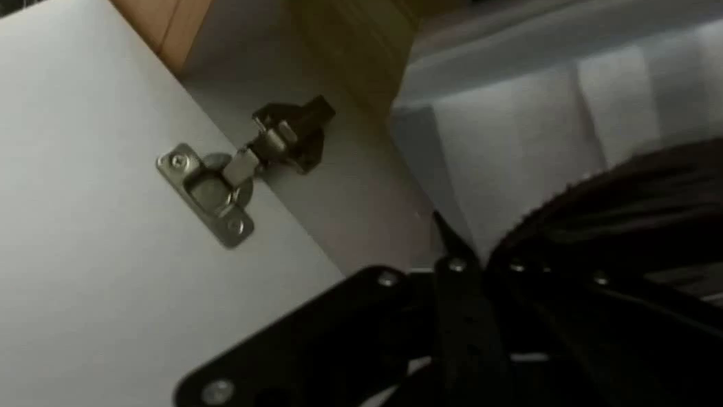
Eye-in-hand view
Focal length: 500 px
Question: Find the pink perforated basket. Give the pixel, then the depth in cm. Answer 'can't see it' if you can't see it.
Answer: can't see it

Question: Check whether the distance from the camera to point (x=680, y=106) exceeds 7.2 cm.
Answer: yes

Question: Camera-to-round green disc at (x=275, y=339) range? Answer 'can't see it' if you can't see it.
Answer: can't see it

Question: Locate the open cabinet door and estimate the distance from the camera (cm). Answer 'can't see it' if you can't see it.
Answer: (x=65, y=223), 24.8 cm

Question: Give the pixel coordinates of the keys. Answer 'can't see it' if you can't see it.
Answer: can't see it

